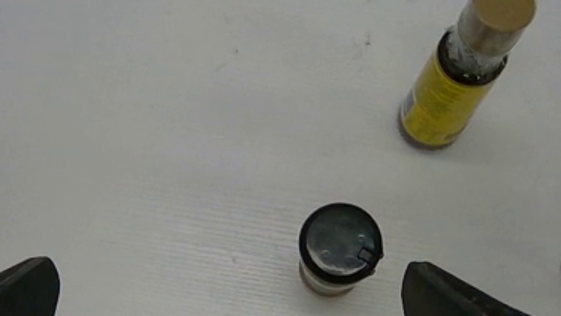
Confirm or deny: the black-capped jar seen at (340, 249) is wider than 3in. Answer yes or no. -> No.
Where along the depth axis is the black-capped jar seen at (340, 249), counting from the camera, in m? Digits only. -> 0.282
